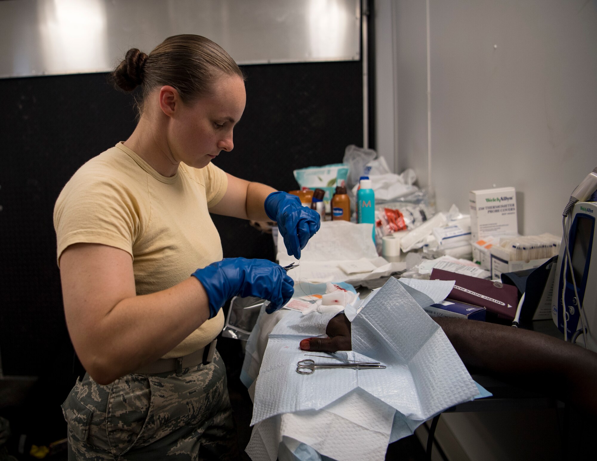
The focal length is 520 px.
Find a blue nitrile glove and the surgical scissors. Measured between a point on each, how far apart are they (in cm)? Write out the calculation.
Blue nitrile glove: at (244, 282), depth ≈ 79.9 cm
Surgical scissors: at (312, 366), depth ≈ 77.8 cm
Gap in the image plane ≈ 16.2 cm
Depth gap = 79.9 − 77.8 = 2.1 cm
Distance = √(gap in the image plane² + depth gap²) = √(16.2² + 2.1²) = 16.3 cm
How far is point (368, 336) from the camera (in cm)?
80.8
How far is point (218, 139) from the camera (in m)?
0.889
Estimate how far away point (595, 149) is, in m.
0.948
